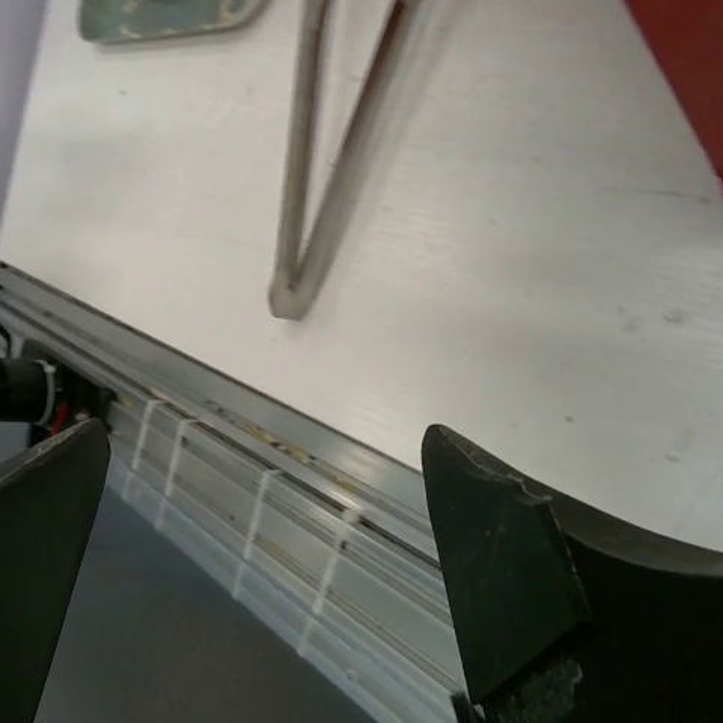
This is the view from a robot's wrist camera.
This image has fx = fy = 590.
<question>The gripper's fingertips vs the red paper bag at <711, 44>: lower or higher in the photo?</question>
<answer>Lower.</answer>
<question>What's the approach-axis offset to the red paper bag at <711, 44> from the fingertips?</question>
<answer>88 mm.</answer>
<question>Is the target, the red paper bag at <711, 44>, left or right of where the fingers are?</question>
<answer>Right.</answer>
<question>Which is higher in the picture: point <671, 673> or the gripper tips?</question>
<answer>The gripper tips.</answer>
